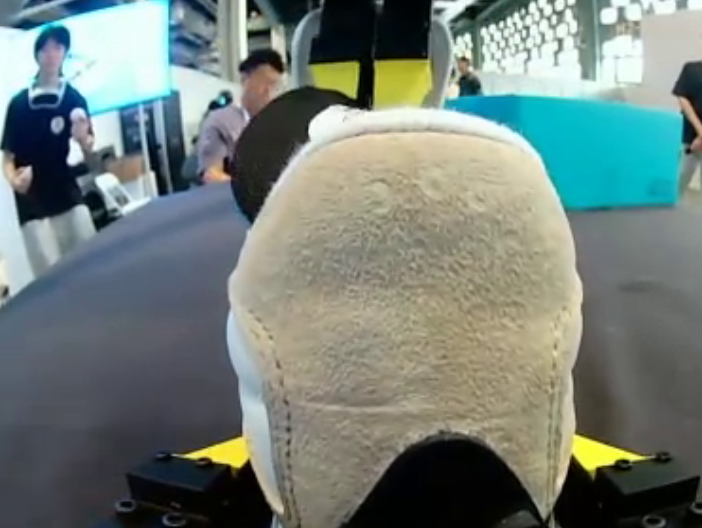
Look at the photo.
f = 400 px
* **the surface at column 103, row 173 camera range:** 334.0 centimetres
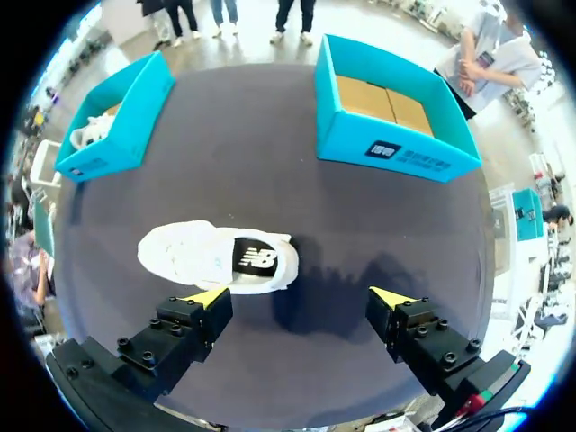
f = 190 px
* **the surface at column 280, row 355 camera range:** 29.0 centimetres
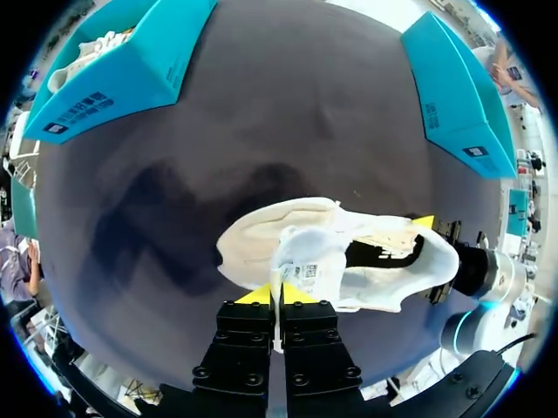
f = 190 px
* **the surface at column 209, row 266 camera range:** 22.1 centimetres
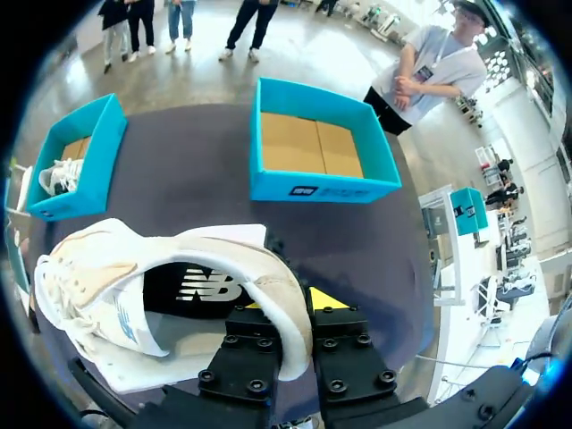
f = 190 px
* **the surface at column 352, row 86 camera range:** 210.5 centimetres
